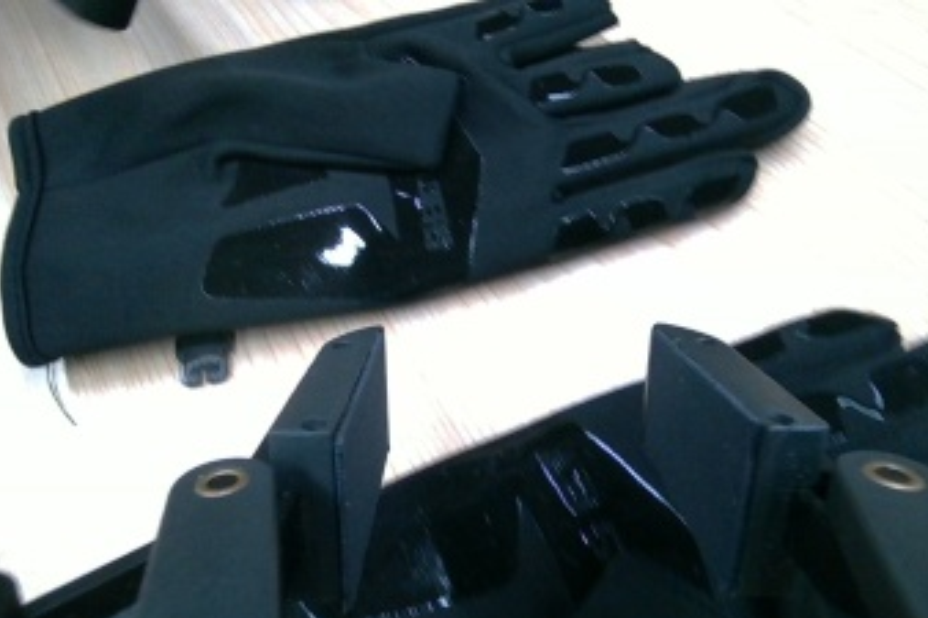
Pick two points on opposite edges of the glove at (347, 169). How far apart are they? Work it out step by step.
True size ≈ 21.3 cm
Edge pixels: (7, 241), (789, 78)
Size in pixels = √((789 - 7)² + (241 - 78)²) = 799 px
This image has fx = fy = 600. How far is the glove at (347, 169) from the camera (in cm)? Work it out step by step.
Depth = focal length × true size / size in pixels = 600 × 21.3 / 799 = 16.0 cm
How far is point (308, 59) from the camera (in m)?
0.18
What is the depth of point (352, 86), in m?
0.16
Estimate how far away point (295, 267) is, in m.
0.15
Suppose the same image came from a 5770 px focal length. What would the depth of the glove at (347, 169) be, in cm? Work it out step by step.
Depth = focal length × true size / size in pixels = 5770 × 21.3 / 799 = 153.8 cm
